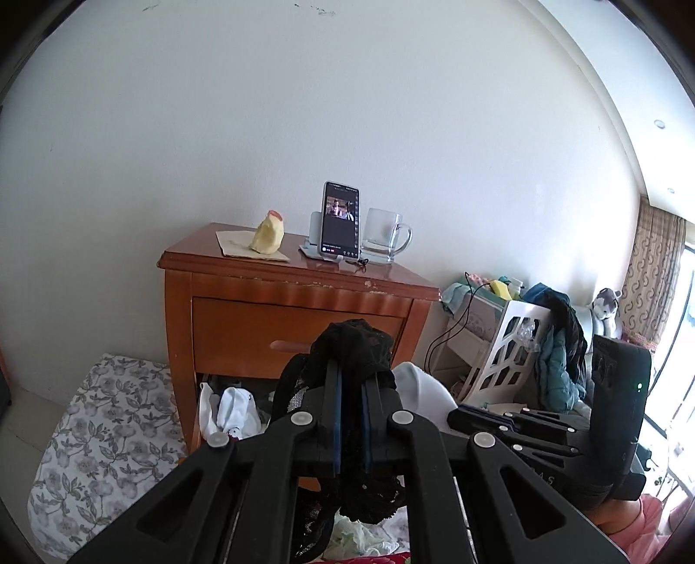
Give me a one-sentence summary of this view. A black gripper holds up dark fabric in front of a wooden nightstand with a phone and a glass mug on top, with more clothes and a white rack off to the right.
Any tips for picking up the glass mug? Grip it gently by the handle or body and keep it upright, since glass can break.
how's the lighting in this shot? Daylight, brightest at the right
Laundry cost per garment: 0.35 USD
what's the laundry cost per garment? It's 0.35 USD per garment.
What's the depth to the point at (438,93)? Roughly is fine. 70 centimetres
